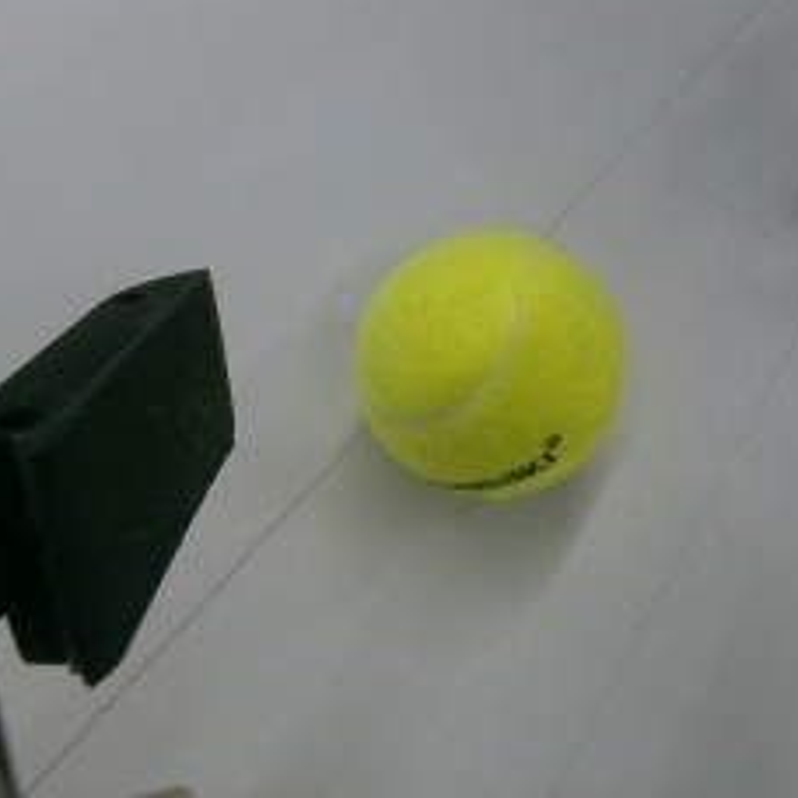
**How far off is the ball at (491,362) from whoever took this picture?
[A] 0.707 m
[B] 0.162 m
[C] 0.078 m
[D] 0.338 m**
B

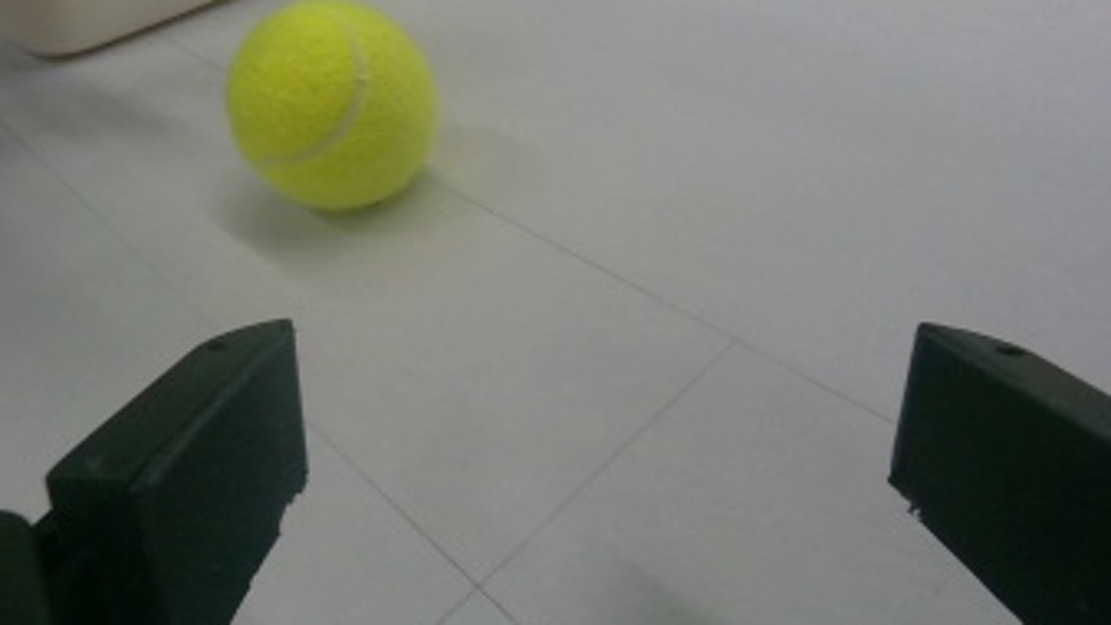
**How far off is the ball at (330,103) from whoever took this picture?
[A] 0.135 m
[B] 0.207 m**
B

